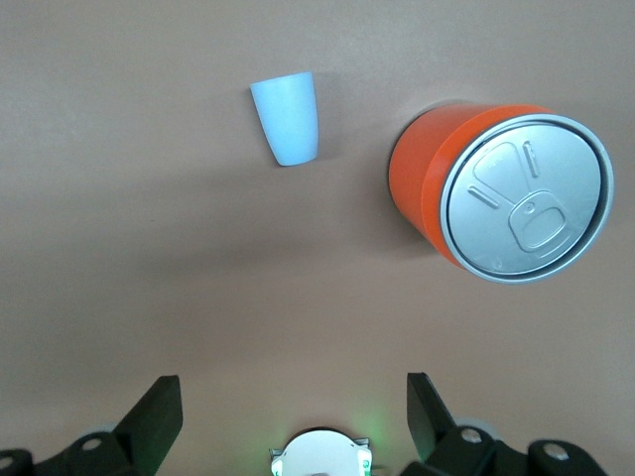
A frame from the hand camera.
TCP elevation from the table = 41.7 centimeters
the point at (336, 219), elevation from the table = 0.0 centimeters
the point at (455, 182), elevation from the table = 20.4 centimeters
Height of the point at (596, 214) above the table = 20.3 centimeters
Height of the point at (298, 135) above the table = 6.4 centimeters
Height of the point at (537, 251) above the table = 20.6 centimeters
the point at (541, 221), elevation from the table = 20.7 centimeters
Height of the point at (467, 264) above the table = 20.6 centimeters
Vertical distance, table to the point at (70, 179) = 0.0 centimeters
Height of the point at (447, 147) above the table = 17.6 centimeters
